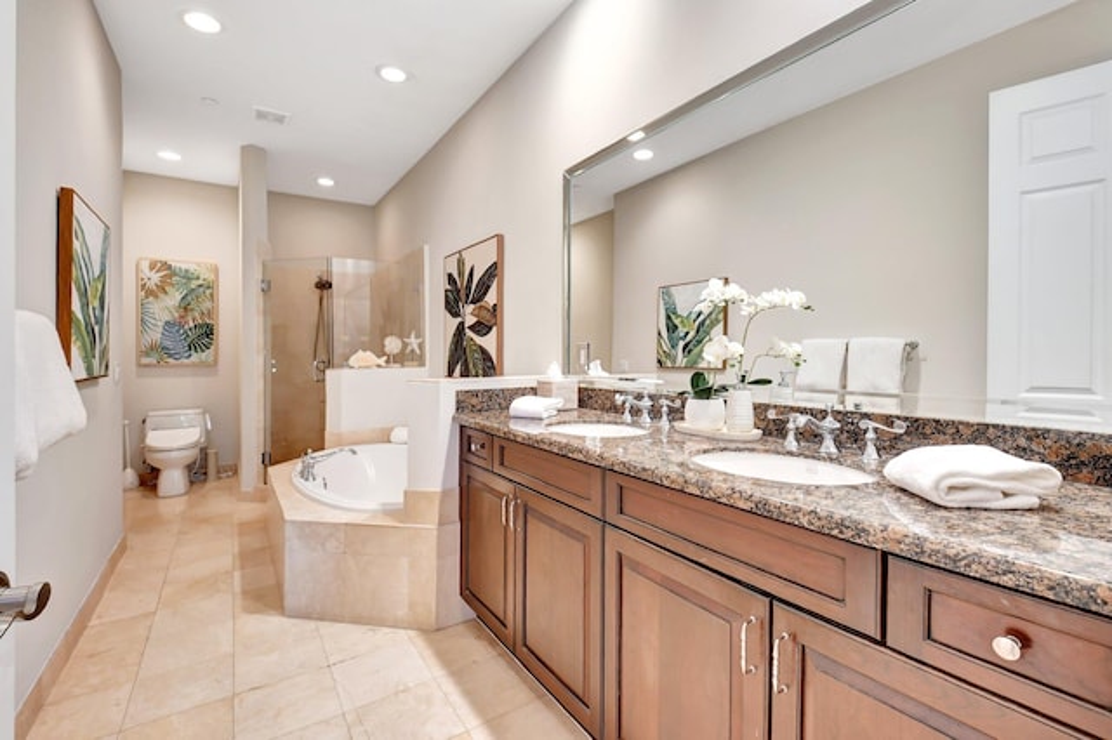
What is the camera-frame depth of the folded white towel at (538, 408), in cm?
199.5
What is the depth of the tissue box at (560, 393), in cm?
229.7
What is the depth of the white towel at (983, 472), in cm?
82.7
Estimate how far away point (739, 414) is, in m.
1.552
